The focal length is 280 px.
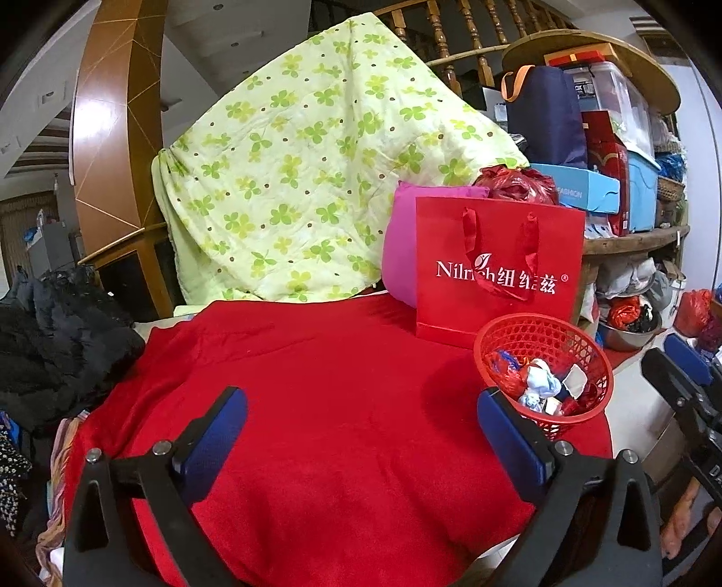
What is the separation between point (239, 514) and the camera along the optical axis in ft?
0.983

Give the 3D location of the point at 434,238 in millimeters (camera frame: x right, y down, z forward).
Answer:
(152, -146, 540)

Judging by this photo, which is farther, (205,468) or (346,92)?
(346,92)

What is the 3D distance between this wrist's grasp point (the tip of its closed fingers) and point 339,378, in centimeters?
45.8

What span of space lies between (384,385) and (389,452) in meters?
0.162

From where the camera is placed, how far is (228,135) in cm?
92.0

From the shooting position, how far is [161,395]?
55.7 centimetres

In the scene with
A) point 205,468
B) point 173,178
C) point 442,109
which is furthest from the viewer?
point 173,178

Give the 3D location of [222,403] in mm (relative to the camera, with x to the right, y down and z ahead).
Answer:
(-54, 37, 95)

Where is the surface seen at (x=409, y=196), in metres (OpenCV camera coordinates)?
(0.147, -0.338, 0.766)

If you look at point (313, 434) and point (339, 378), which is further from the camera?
point (339, 378)

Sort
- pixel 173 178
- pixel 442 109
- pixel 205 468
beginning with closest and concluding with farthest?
pixel 205 468 → pixel 442 109 → pixel 173 178

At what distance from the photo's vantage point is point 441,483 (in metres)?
0.324

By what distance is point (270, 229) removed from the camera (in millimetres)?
1068

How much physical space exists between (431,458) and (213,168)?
125.2cm

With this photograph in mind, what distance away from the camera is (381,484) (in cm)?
33.8

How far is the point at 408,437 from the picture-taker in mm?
408

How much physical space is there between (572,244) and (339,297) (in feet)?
2.641

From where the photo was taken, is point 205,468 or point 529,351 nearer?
point 205,468

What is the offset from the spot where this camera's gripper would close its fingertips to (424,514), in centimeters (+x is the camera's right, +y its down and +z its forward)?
(8.5, 23.5, 15.6)

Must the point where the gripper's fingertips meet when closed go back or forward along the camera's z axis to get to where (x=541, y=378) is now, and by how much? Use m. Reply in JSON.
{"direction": "forward", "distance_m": 0.150}

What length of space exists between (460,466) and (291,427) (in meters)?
0.299

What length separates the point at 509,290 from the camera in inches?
19.36

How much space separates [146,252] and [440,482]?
119.2cm

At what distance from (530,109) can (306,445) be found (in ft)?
3.393

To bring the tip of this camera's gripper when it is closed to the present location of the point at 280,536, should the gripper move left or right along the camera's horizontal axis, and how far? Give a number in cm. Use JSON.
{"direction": "left", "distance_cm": 10.9}

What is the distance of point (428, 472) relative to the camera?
34.4 centimetres
